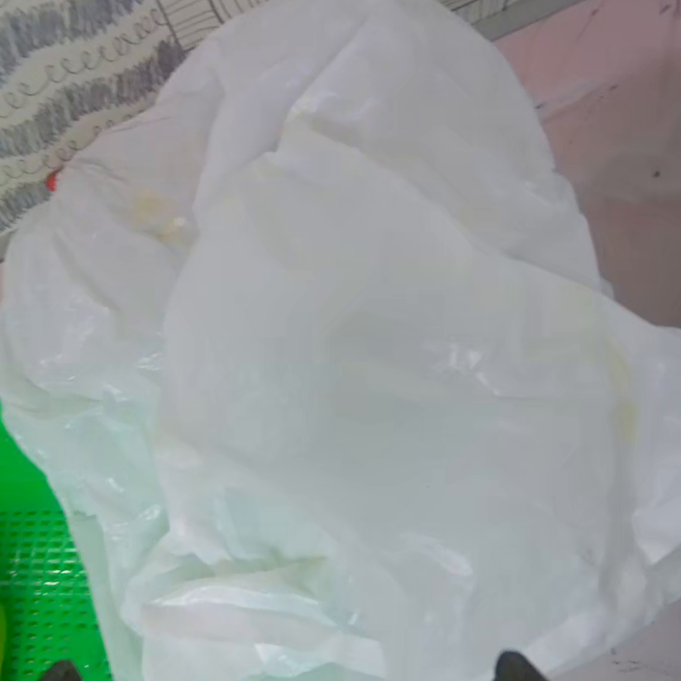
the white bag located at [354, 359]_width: 300 millimeters
